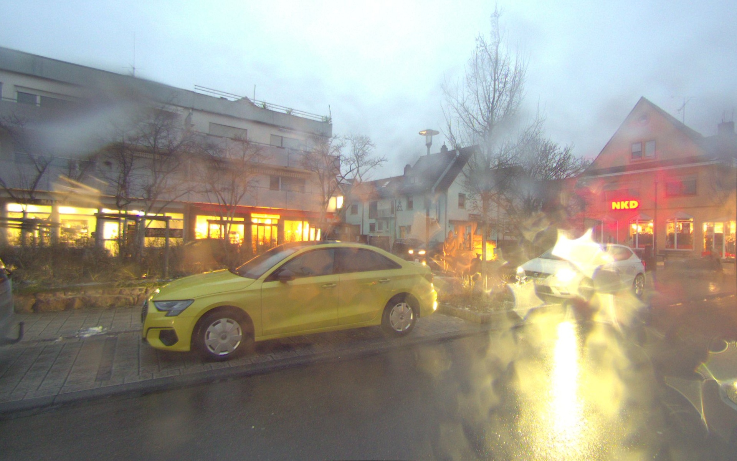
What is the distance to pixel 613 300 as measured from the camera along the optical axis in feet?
30.6

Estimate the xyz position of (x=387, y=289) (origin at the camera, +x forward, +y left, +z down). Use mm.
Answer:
(5770, -240, 826)

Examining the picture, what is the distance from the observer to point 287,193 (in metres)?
26.1

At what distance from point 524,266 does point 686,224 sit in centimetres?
2794

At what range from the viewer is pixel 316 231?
1131 centimetres

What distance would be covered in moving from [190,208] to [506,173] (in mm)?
21010

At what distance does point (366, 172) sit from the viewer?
11546 millimetres

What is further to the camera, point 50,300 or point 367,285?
point 50,300

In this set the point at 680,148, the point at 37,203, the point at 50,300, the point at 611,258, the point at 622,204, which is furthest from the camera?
the point at 622,204

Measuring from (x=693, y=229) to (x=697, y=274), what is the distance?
1763 cm

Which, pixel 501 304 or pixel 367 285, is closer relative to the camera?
pixel 367 285

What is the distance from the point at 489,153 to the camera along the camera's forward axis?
8.30 m

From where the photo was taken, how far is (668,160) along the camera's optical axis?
97.7 feet

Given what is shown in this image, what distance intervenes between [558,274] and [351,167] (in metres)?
6.11

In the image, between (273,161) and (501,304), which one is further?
(273,161)

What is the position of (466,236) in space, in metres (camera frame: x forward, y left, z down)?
(16.12, -4.07, 0.11)

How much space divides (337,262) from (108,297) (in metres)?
5.30

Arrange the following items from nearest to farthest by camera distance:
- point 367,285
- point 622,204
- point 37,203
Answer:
point 367,285
point 37,203
point 622,204

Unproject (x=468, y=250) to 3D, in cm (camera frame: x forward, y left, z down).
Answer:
(1578, -408, 70)

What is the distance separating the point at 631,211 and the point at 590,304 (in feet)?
95.5

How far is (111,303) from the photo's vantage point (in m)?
7.65

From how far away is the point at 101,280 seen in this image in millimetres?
7659

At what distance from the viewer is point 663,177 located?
3030 centimetres
